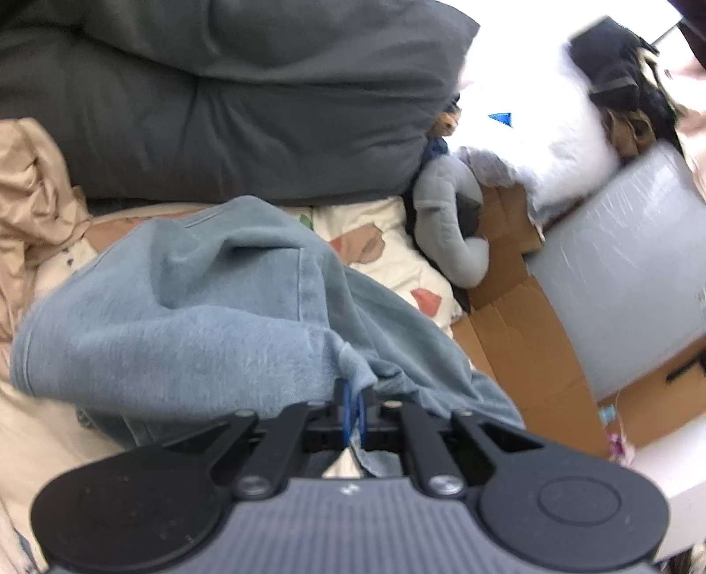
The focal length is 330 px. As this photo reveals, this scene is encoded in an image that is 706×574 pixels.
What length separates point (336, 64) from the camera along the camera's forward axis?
0.269m

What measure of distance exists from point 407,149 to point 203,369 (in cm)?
36.9

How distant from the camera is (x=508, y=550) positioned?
0.127ft

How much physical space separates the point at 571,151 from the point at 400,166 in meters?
0.378

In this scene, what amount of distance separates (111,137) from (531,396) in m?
0.838

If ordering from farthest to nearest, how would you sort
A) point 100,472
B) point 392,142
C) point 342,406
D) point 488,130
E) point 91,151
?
point 488,130 → point 392,142 → point 91,151 → point 342,406 → point 100,472

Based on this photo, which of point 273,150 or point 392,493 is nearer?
point 392,493

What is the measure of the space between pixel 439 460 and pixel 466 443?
0.017 metres

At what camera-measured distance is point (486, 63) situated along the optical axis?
552 millimetres

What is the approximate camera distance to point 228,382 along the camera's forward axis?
122 mm

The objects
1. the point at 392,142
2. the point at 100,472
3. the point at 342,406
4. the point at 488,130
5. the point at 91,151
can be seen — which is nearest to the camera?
the point at 100,472

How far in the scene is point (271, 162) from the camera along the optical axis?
35.0 cm

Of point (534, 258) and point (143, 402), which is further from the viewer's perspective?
point (534, 258)

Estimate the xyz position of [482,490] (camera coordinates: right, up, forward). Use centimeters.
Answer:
(2.8, -3.6, 5.5)

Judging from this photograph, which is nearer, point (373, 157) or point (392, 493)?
point (392, 493)

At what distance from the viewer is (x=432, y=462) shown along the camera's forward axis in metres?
0.067

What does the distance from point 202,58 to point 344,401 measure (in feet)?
1.108

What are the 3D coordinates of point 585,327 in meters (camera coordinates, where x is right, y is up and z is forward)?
(0.491, -0.032, 0.546)

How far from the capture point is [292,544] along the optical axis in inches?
1.73

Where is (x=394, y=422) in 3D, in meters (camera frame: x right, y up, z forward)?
(0.015, -0.035, 0.100)

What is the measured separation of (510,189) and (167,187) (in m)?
0.581

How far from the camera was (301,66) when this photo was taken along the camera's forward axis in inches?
10.44

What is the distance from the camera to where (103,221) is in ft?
0.887
